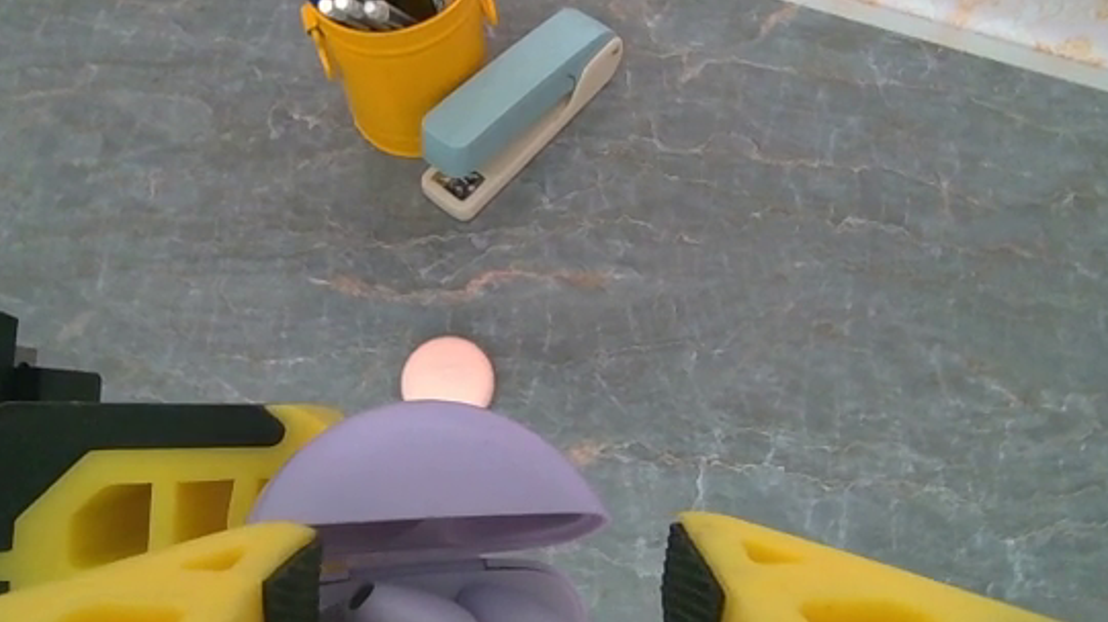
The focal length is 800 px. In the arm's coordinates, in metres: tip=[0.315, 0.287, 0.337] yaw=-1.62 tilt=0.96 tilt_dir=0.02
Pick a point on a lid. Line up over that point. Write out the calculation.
Lid: pixel (418, 477)
Going straight down, the gripper lands at: (489, 552)
Offset right in the image ≈ -0.008 m
Offset up in the image ≈ 0.009 m
Image right, in the arm's axes = (cos(yaw), sin(yaw)) = (cos(-1.62), sin(-1.62)) = (-0.049, -0.999)
Image up, in the arm's axes = (-sin(yaw), cos(yaw)) = (0.999, -0.049)
Move = offset right × image right + offset up × image up = -0.008 × (-0.049, -0.999) + 0.009 × (0.999, -0.049) = (0.009, 0.008) m
New position = tip + move = (0.315, 0.287) + (0.009, 0.008) = (0.324, 0.295) m
Length of the move = √(0.009² + 0.008²) = 0.012 m
Lined up to begin with (within 0.02 m)? 0.012 < 0.02, so yes
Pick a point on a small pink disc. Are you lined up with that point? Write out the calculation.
Small pink disc: pixel (449, 367)
Going straight down, the gripper lands at: (489, 552)
Offset right in the image ≈ -0.049 m
Offset up in the image ≈ 0.133 m
Image right, in the arm's axes = (cos(yaw), sin(yaw)) = (cos(-1.62), sin(-1.62)) = (-0.049, -0.999)
Image up, in the arm's axes = (-sin(yaw), cos(yaw)) = (0.999, -0.049)
Move = offset right × image right + offset up × image up = -0.049 × (-0.049, -0.999) + 0.133 × (0.999, -0.049) = (0.135, 0.042) m
New position = tip + move = (0.315, 0.287) + (0.135, 0.042) = (0.450, 0.329) m
Length of the move = √(0.135² + 0.042²) = 0.141 m
Lined up (within 0.02 m)? 0.141 ≥ 0.02, so no
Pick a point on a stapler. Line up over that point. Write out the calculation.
Stapler: pixel (496, 121)
Going straight down, the gripper lands at: (489, 552)
Offset right in the image ≈ -0.019 m
Offset up in the image ≈ 0.259 m
Image right, in the arm's axes = (cos(yaw), sin(yaw)) = (cos(-1.62), sin(-1.62)) = (-0.049, -0.999)
Image up, in the arm's axes = (-sin(yaw), cos(yaw)) = (0.999, -0.049)
Move = offset right × image right + offset up × image up = -0.019 × (-0.049, -0.999) + 0.259 × (0.999, -0.049) = (0.260, 0.006) m
New position = tip + move = (0.315, 0.287) + (0.260, 0.006) = (0.575, 0.293) m
Length of the move = √(0.260² + 0.006²) = 0.260 m
Lined up to begin with (within 0.02 m)? 0.260 ≥ 0.02, so no
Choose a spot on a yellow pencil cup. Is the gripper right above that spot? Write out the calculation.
Yellow pencil cup: pixel (396, 74)
Going straight down, the gripper lands at: (489, 552)
Offset right in the image ≈ -0.072 m
Offset up in the image ≈ 0.278 m
Image right, in the arm's axes = (cos(yaw), sin(yaw)) = (cos(-1.62), sin(-1.62)) = (-0.049, -0.999)
Image up, in the arm's axes = (-sin(yaw), cos(yaw)) = (0.999, -0.049)
Move = offset right × image right + offset up × image up = -0.072 × (-0.049, -0.999) + 0.278 × (0.999, -0.049) = (0.281, 0.058) m
New position = tip + move = (0.315, 0.287) + (0.281, 0.058) = (0.596, 0.345) m
Length of the move = √(0.281² + 0.058²) = 0.287 m
Lined up (within 0.02 m)? 0.287 ≥ 0.02, so no
